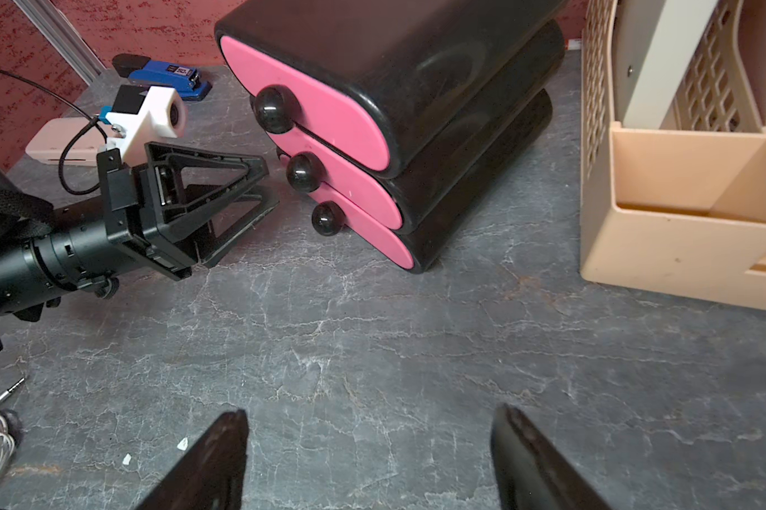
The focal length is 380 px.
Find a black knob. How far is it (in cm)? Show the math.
Position in the image: (276, 104)
Edge pixels: (259, 92), (292, 125)
Span in pixels = sqrt((292 - 259)**2 + (125 - 92)**2) = 47 px
True span ~ 2.9 cm
Distance from the camera = focal length * true span / span in pixels = 380 * 2.9 / 47 = 23.4 cm
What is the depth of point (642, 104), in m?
0.238
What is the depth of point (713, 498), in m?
0.213
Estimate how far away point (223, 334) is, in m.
0.342
